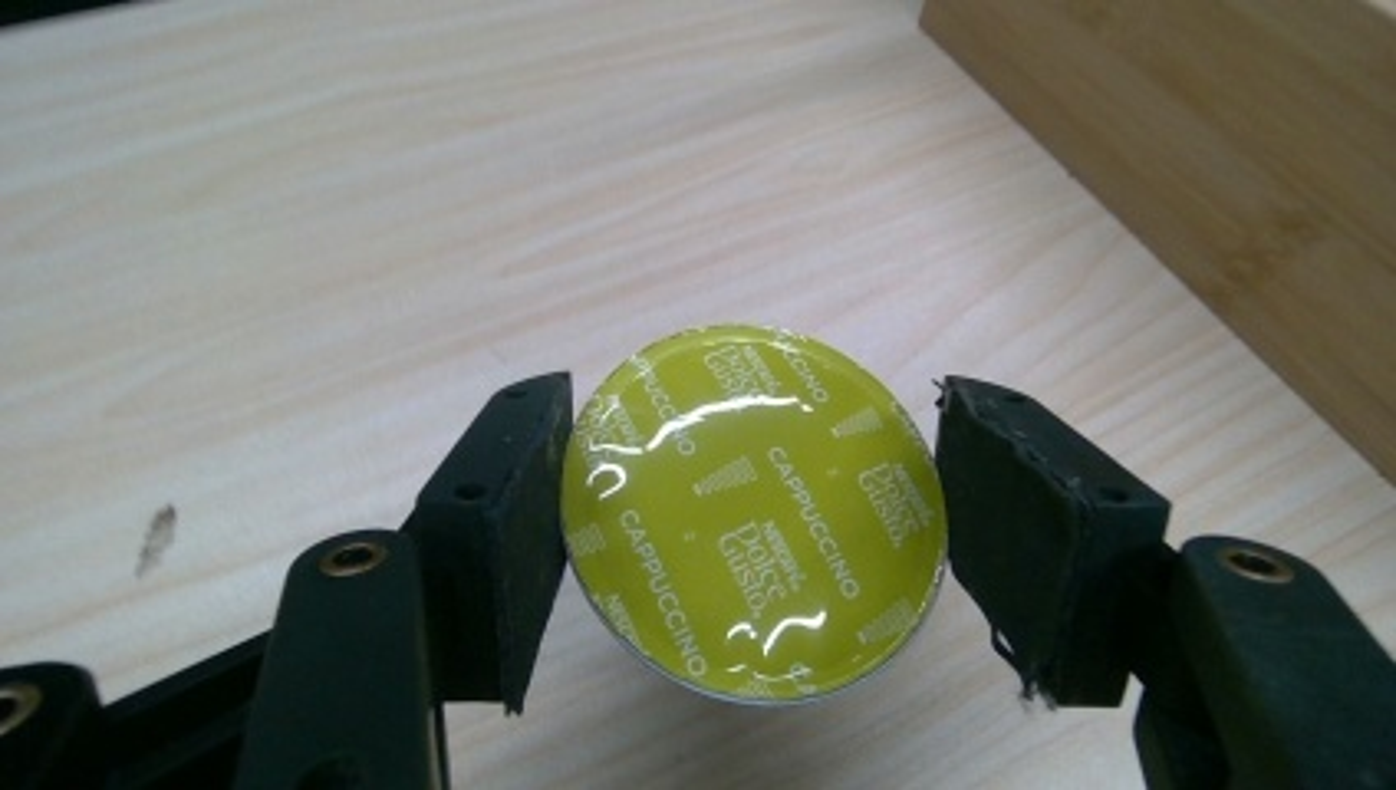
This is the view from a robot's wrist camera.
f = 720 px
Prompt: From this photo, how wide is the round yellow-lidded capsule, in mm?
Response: 45 millimetres

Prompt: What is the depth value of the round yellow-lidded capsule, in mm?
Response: 82 millimetres

